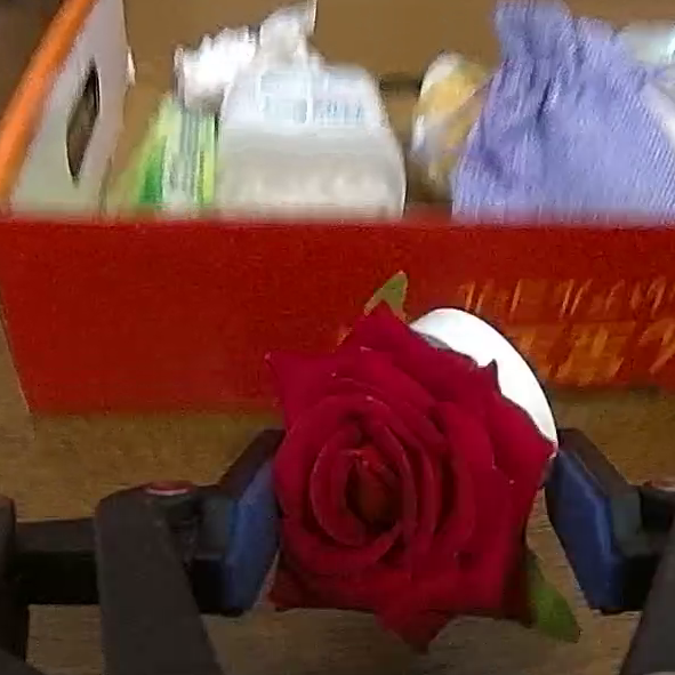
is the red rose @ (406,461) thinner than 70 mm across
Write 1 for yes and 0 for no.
1
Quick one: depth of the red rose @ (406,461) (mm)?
126
